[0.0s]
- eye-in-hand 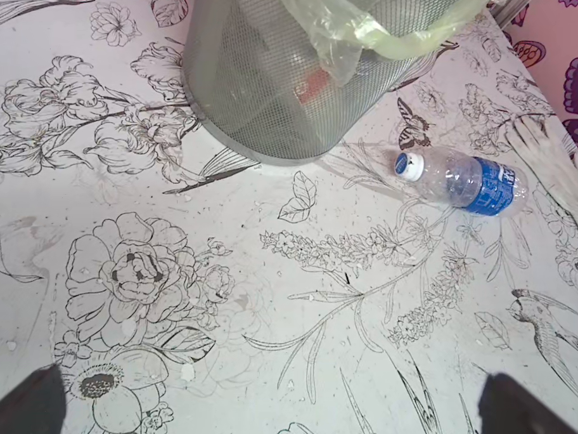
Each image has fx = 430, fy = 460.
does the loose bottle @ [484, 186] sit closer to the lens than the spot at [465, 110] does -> yes
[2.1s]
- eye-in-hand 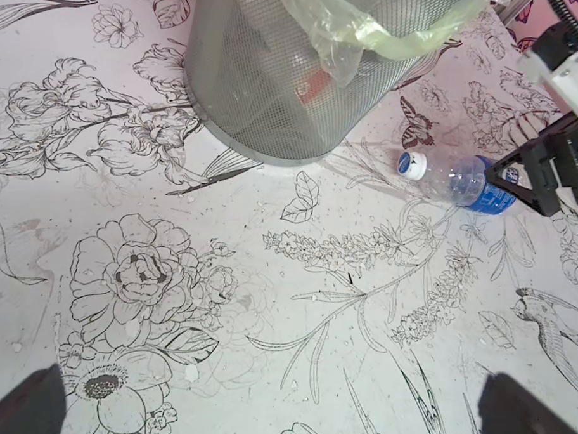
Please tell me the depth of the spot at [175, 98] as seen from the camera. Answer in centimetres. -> 45.5
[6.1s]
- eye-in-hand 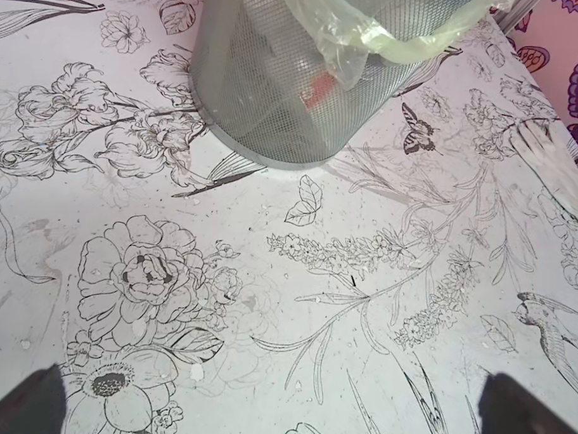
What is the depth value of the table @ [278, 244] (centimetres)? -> 43.9
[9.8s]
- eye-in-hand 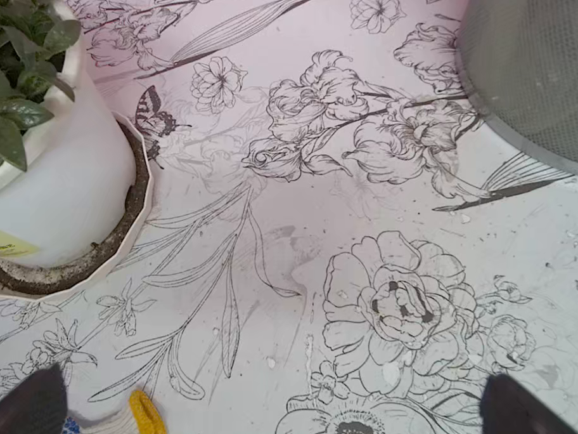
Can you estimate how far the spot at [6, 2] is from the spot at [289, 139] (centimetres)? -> 22.7
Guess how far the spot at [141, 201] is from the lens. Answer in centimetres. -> 35.7
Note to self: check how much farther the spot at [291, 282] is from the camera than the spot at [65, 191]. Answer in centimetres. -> 5.8
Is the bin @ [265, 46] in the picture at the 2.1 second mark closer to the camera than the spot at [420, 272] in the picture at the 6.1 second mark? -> yes
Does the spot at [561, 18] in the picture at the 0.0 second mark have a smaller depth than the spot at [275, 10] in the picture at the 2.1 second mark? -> no
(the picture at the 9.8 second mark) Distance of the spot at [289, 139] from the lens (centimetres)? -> 37.5
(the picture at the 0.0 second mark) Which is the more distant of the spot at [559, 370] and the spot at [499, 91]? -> spot at [499, 91]
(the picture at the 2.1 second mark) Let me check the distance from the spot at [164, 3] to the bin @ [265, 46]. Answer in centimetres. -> 25.2
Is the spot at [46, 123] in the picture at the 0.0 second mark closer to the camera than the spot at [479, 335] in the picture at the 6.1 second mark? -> yes
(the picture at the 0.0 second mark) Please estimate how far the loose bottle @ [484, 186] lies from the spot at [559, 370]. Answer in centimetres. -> 20.3
